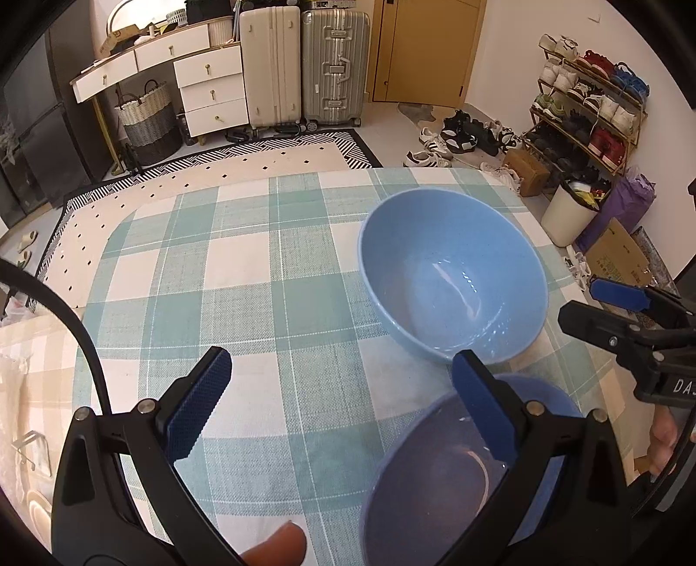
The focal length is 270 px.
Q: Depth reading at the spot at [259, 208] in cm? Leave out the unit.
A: 40.0
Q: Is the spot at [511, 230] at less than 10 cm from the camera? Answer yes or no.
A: no
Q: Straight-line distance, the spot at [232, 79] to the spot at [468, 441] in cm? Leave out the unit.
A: 182.6
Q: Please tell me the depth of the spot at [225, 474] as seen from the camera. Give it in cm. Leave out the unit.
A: 18.3
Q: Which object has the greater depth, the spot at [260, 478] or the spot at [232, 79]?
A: spot at [232, 79]
